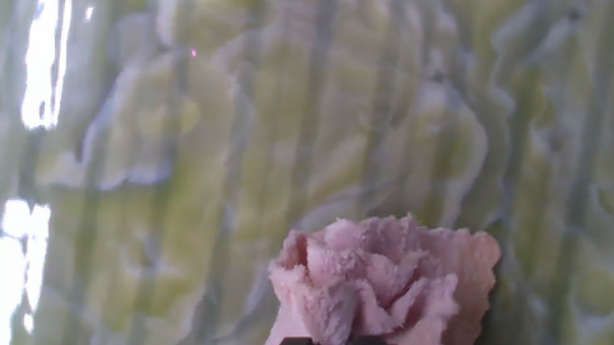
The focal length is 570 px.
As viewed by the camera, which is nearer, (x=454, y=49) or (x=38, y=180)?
(x=454, y=49)

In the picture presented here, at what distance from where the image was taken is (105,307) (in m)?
0.350

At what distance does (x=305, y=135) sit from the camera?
0.333m

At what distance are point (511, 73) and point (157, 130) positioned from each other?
8.08 inches

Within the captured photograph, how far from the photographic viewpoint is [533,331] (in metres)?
0.325

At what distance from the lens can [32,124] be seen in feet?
1.147

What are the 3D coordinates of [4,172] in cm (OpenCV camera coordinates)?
(-17.7, 0.0, 35.3)

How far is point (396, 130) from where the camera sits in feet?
1.073

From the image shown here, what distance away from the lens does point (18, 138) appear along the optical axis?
0.351 metres

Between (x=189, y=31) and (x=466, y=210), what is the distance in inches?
7.47

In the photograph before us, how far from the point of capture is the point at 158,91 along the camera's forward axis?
34.1 centimetres

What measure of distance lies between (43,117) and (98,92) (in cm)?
3.6

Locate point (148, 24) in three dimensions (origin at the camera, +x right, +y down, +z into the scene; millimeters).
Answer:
(-90, -85, 340)

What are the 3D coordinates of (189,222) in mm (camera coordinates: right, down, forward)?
(-69, 29, 342)

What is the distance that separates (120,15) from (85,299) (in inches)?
6.59

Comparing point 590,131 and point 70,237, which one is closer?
point 590,131

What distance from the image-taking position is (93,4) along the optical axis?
343 millimetres

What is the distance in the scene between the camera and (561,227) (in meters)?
0.320

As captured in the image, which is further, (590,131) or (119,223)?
(119,223)

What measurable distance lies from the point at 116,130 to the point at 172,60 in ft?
0.172

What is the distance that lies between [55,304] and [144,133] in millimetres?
116
